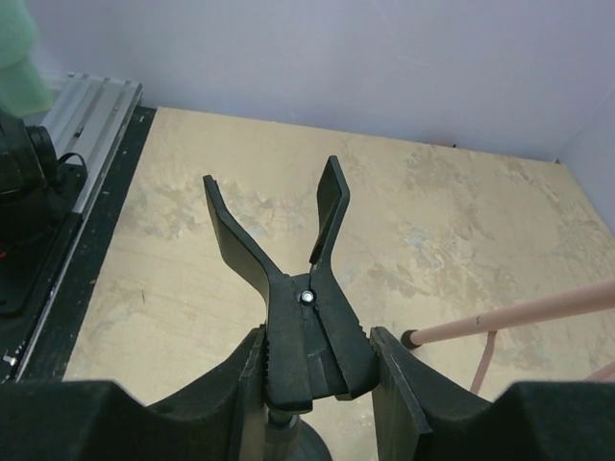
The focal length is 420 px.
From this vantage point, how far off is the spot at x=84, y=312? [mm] About 399 mm
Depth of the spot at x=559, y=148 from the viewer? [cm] About 73.9 cm
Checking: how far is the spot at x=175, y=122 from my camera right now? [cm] About 60.9 cm
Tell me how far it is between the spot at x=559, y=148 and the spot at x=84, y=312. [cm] About 78.7 cm
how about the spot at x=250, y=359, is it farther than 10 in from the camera No
